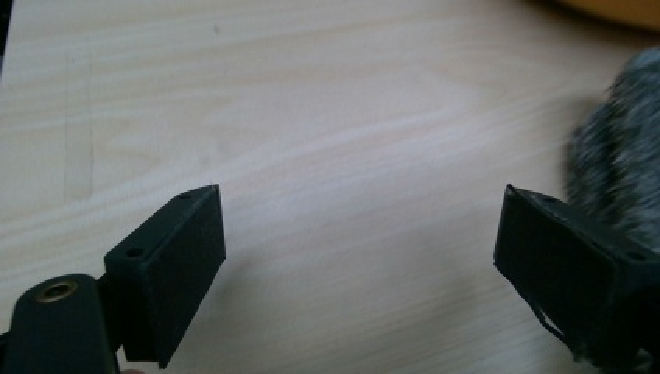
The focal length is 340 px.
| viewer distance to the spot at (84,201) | 119 millimeters |
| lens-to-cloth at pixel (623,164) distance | 119 millimeters |
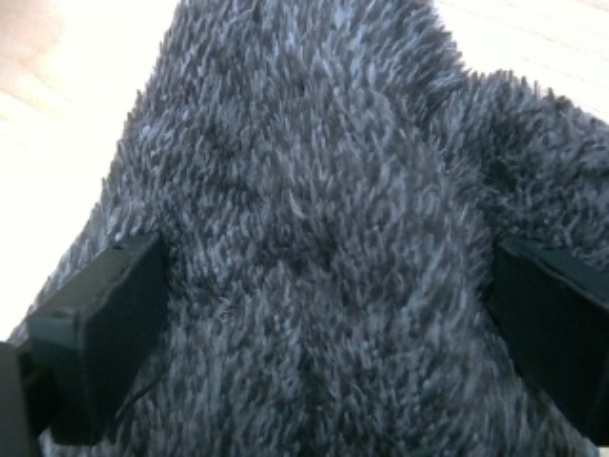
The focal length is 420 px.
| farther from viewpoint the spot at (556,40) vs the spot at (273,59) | the spot at (556,40) |
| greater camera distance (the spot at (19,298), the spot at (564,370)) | the spot at (19,298) |
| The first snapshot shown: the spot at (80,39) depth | 156 millimeters |
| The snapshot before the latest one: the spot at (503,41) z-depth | 165 millimeters |
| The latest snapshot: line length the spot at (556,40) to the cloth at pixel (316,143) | 87 millimeters |
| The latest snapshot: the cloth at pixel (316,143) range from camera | 95 millimeters |
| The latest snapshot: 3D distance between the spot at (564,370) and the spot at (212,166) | 80 millimeters |
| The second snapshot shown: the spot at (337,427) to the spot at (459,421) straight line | 24 millimeters |
